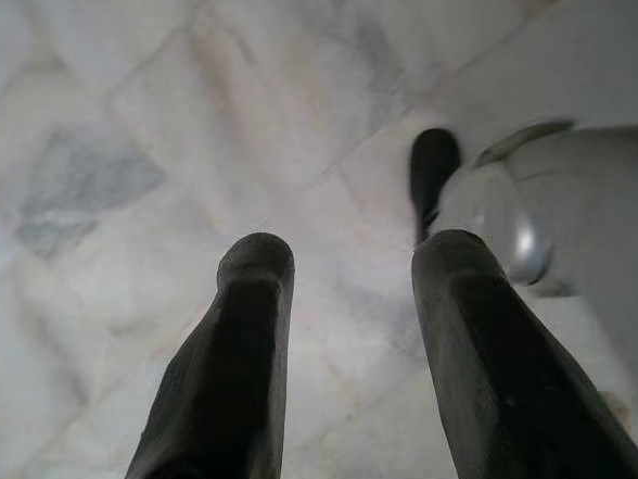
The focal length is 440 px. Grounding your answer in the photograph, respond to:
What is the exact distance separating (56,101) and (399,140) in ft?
1.567

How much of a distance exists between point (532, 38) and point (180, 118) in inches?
18.39

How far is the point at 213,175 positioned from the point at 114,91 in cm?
17.6

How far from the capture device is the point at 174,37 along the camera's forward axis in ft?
1.922

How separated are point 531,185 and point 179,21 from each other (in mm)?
532

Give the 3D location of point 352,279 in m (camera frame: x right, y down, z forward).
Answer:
(0.047, 0.057, 0.630)

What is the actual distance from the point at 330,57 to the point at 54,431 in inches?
28.46

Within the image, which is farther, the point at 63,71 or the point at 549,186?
the point at 63,71

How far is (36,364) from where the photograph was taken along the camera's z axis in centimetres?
70.6

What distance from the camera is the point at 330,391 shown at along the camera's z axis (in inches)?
26.22

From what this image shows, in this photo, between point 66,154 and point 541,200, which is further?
point 66,154

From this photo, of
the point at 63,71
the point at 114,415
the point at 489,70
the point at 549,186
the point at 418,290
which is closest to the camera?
the point at 418,290

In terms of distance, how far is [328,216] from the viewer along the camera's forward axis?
614 mm

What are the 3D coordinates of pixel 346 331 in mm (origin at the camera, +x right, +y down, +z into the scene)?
(41, 134, 646)

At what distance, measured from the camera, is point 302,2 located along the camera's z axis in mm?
563

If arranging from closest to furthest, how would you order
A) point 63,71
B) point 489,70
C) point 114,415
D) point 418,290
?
point 418,290 → point 489,70 → point 63,71 → point 114,415

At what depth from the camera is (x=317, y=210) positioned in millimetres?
614

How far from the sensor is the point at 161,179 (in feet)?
2.054

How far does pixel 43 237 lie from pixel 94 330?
159mm

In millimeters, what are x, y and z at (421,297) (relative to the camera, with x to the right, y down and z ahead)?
(24, 13, 104)

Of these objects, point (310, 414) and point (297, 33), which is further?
point (310, 414)

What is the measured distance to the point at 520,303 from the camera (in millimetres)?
75

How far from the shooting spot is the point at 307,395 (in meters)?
0.671
